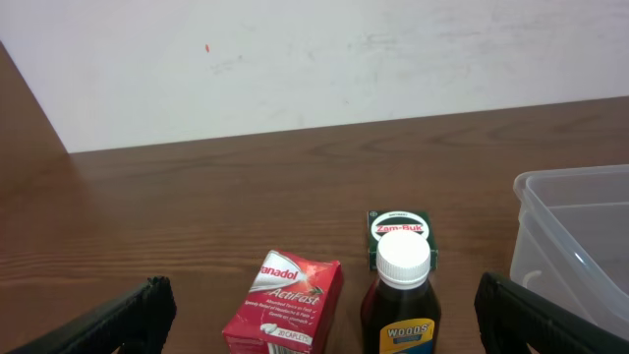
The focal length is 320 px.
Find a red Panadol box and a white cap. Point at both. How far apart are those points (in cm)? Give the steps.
Red Panadol box: at (286, 305), depth ≈ 24.7 cm
White cap: at (403, 258), depth ≈ 17.6 cm
Difference in the image plane ≈ 9.0 cm
Depth difference = 24.7 - 17.6 = 7.1 cm
Straight-line distance = sqrt(difference in the image plane^2 + depth difference^2) = sqrt(9.0^2 + 7.1^2) = 11.5 cm
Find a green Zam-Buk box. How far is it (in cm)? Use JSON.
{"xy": [399, 219], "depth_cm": 32.8}
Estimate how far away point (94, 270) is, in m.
0.36
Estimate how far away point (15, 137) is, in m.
0.56
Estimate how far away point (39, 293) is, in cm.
34.0
